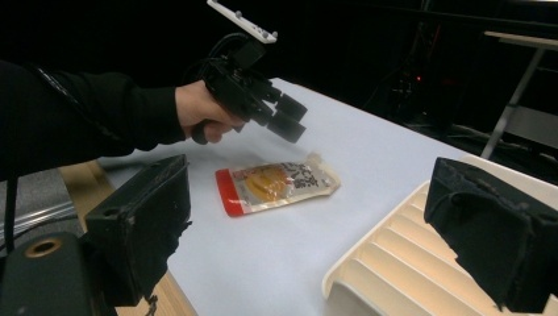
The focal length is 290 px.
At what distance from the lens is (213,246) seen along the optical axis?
30.0 cm

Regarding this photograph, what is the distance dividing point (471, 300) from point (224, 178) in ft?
0.946

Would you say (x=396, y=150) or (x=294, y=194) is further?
(x=396, y=150)

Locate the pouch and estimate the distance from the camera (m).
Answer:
(277, 182), 0.374 m

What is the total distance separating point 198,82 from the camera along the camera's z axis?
357mm

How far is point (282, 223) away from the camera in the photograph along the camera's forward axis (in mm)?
335

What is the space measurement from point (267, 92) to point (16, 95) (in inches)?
10.25

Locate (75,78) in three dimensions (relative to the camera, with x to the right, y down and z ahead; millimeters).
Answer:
(-225, -88, 316)

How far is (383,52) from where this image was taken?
158.0 cm

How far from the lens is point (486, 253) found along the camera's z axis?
0.225 feet

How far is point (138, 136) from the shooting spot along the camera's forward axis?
345 millimetres

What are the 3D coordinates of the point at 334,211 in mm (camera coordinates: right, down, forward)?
(70, 67, 357)

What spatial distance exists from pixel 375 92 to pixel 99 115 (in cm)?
163.6

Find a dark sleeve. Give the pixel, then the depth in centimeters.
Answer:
[84,119], 31.3 centimeters

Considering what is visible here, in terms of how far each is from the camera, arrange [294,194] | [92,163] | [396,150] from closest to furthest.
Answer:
[294,194] < [92,163] < [396,150]

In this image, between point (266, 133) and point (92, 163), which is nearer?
point (92, 163)

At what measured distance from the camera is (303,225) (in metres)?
0.334

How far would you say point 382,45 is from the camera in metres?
1.570

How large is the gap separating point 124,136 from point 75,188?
0.112m
